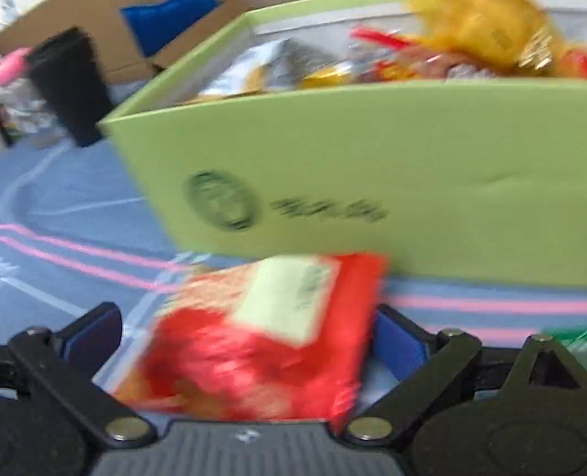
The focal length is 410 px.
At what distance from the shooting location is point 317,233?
0.183 m

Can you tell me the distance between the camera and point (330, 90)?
0.129 metres

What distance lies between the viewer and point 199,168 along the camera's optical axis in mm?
181

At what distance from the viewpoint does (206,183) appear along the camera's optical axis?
0.610 ft

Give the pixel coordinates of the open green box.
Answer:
(405, 161)

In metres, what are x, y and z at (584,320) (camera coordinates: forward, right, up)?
(0.135, 0.119, -0.035)

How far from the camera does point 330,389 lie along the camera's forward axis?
13.3cm

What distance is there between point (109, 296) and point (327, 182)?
14.9 cm

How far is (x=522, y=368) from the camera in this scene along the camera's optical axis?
0.076 metres

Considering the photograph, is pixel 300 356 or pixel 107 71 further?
pixel 107 71

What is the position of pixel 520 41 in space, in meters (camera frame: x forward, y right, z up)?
(0.141, 0.098, 0.080)

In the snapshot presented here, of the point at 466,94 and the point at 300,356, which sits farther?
the point at 300,356

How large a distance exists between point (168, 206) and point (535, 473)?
201mm

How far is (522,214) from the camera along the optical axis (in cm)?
13.2

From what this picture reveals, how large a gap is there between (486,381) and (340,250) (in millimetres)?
105

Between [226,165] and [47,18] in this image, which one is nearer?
[226,165]

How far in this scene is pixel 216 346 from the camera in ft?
0.464

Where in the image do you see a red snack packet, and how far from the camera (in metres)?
(261, 338), 0.141 metres

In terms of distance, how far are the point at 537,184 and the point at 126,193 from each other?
285 millimetres
